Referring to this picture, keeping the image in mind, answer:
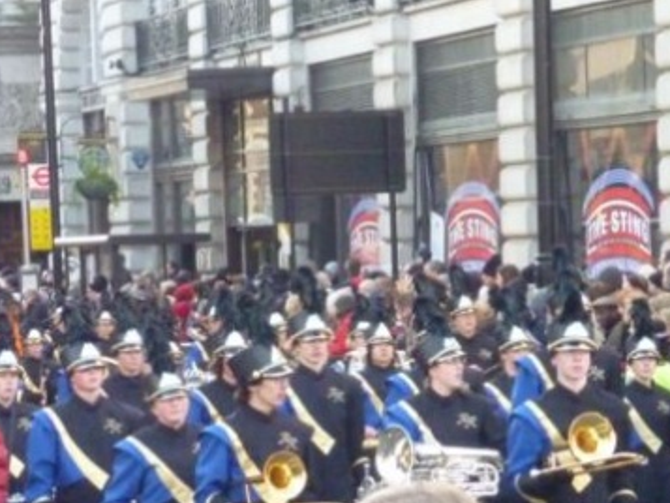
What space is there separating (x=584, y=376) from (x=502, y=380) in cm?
412

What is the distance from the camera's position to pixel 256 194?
1696 inches

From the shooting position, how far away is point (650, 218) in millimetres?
28848

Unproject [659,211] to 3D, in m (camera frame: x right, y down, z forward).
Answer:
(3.56, -0.44, 30.36)

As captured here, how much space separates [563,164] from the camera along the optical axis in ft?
111

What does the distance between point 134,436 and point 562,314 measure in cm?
375

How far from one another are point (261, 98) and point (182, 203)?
6.36m

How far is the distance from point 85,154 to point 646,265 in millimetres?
22494

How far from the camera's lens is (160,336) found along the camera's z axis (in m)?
16.3

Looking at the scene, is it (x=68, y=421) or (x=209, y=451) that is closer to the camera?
(x=209, y=451)

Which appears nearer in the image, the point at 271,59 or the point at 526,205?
the point at 526,205

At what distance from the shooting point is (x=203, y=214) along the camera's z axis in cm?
4692

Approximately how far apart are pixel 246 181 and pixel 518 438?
102 ft

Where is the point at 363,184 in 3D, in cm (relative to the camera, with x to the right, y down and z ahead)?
(31, -74, 3081)

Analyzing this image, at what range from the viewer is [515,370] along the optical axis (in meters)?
15.8

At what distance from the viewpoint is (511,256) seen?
1354 inches

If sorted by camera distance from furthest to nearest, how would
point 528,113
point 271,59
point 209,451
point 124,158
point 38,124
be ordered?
1. point 38,124
2. point 124,158
3. point 271,59
4. point 528,113
5. point 209,451

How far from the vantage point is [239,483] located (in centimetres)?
1252

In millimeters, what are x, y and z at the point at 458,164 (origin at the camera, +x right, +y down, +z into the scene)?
(1649, -1162, 36932)

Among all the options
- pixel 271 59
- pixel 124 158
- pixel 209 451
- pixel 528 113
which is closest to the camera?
pixel 209 451

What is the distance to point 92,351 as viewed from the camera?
50.1 ft

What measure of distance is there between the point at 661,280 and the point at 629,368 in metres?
6.08

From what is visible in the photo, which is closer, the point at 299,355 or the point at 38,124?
the point at 299,355
